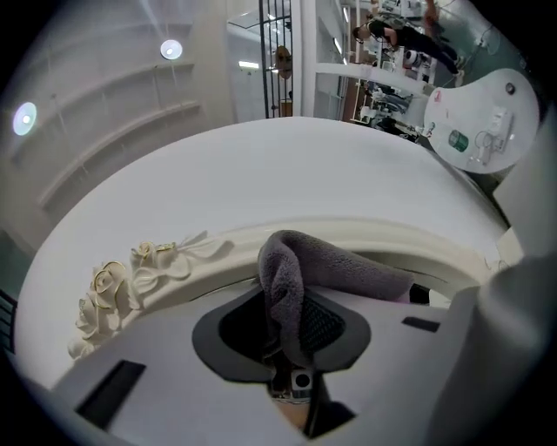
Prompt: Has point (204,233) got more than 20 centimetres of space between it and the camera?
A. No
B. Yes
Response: A

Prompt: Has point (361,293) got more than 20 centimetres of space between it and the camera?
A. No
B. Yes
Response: A

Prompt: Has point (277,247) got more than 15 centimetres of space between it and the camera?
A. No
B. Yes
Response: A

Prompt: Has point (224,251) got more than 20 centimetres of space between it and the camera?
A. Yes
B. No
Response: B

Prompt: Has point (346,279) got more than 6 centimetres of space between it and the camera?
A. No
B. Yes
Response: B

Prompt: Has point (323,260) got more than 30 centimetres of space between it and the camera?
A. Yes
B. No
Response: B

